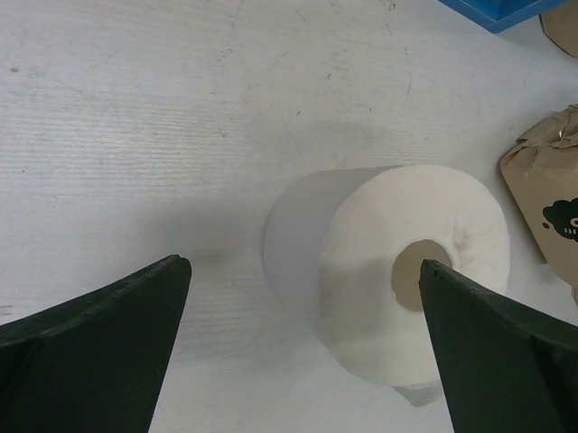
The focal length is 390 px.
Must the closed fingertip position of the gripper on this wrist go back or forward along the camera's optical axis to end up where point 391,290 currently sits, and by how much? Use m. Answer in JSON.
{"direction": "forward", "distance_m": 0.028}

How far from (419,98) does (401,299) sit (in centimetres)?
17.5

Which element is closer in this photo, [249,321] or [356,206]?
[356,206]

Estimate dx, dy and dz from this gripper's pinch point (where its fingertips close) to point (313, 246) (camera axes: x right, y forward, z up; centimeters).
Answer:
(0.6, 2.3, 0.5)

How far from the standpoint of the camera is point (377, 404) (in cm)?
29.7

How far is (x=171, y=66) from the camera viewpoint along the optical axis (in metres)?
0.241

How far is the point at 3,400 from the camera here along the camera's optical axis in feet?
0.217

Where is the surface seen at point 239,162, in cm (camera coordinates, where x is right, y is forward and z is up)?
(-3.1, 25.6, 3.5)

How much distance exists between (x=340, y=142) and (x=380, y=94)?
48 millimetres

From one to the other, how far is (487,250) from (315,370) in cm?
15.3

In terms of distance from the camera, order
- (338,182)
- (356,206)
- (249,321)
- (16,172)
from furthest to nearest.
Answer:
(249,321) > (16,172) > (338,182) > (356,206)

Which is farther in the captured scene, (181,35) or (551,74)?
(551,74)

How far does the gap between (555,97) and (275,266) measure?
29.3 cm

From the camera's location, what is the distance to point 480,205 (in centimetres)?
18.8

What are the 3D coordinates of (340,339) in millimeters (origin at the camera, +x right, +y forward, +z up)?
(23, 171, -54)

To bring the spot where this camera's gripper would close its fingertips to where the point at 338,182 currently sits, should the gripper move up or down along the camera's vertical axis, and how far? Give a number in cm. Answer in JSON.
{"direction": "up", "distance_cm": 3.6}

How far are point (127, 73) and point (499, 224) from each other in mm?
224

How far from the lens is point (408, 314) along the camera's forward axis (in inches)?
7.11

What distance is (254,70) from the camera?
25.4 centimetres

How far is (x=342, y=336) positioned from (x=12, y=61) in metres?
0.224

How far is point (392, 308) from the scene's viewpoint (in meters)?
0.178

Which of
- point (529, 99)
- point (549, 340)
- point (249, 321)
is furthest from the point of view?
point (529, 99)

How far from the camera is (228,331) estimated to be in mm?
260

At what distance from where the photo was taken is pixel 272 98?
25.9 centimetres

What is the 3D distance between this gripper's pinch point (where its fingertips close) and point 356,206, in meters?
0.039

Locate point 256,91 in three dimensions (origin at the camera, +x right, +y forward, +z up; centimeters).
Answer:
(-2.1, 25.6, 8.1)

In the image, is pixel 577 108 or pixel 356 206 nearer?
pixel 356 206
